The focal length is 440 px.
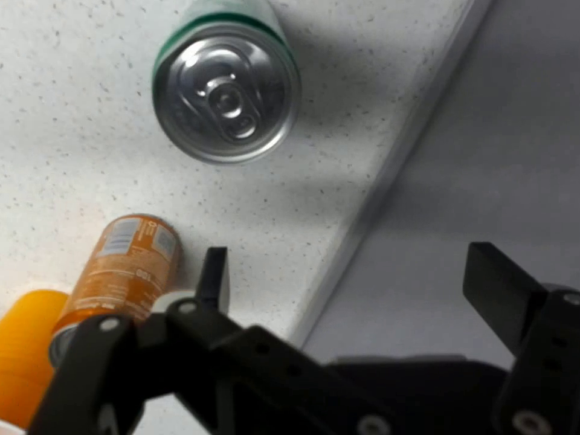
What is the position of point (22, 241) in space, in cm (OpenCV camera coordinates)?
(-19.3, 1.7, 30.8)

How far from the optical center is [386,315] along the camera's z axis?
1.218ft

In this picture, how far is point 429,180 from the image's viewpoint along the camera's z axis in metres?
0.304

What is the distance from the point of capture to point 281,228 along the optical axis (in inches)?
12.57

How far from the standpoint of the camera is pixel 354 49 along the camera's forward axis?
255 millimetres

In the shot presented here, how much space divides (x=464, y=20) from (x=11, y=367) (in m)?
0.328

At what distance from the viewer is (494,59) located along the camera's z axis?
263mm

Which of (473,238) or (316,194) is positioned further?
(473,238)

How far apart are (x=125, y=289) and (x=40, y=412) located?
168 millimetres

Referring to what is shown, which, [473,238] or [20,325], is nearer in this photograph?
[20,325]

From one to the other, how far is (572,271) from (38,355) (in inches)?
15.52

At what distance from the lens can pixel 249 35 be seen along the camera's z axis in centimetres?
14.7

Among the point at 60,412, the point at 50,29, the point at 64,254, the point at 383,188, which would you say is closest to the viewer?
the point at 60,412

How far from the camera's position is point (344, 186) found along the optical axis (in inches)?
11.99

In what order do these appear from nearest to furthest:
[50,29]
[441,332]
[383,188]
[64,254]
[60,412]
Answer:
1. [60,412]
2. [50,29]
3. [383,188]
4. [64,254]
5. [441,332]

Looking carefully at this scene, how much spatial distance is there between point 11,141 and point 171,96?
0.572ft

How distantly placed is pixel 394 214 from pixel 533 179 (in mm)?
95

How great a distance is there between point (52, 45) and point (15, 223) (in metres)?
0.132

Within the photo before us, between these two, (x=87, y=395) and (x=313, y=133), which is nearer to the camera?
(x=87, y=395)

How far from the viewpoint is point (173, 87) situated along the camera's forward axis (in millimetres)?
153

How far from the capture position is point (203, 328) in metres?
0.103

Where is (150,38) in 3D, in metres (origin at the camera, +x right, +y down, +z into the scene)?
(-0.078, -0.100, 0.243)

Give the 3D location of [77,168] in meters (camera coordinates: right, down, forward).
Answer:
(-0.139, -0.032, 0.281)
